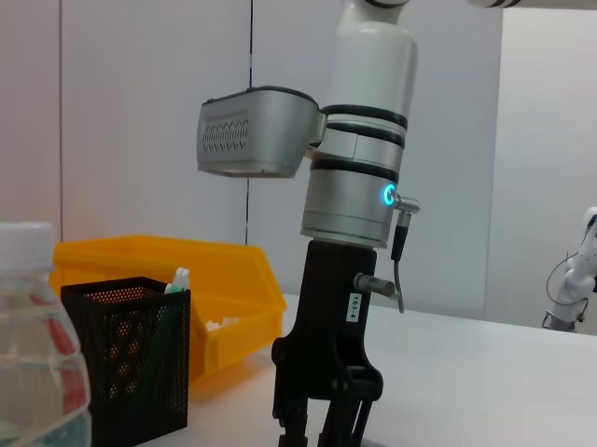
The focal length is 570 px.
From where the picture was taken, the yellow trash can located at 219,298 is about 62.7 centimetres away.
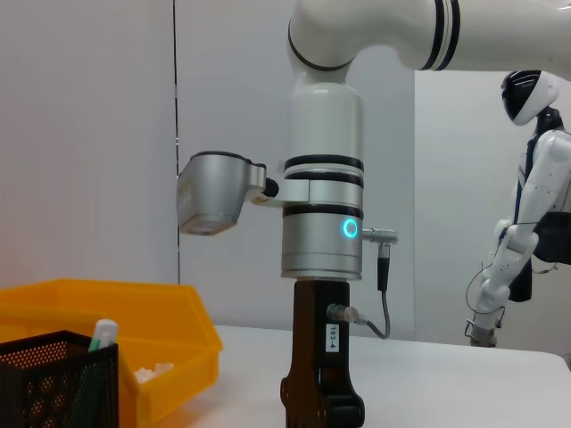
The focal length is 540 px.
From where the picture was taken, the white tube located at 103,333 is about 38.6 centimetres away.
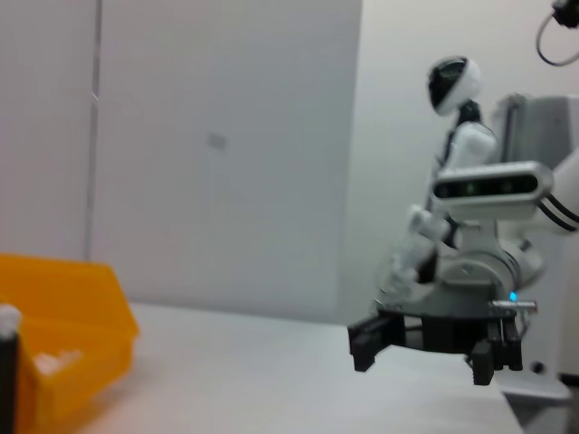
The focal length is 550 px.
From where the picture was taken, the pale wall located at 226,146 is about 83.2 centimetres away.
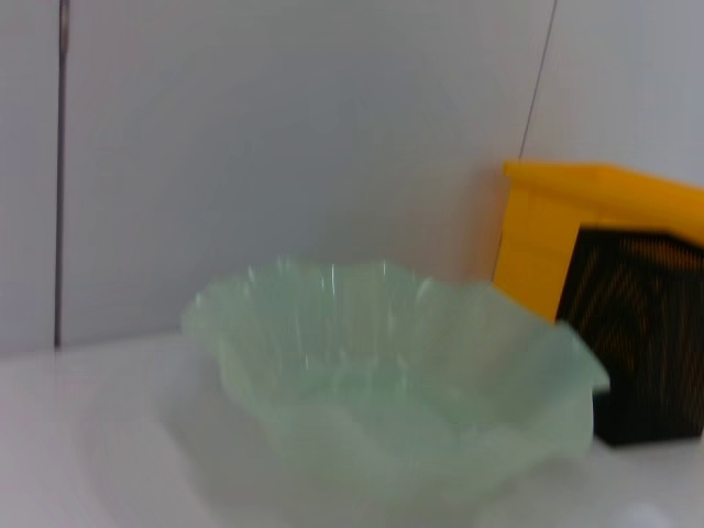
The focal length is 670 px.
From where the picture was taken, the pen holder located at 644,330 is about 36.4 centimetres away.
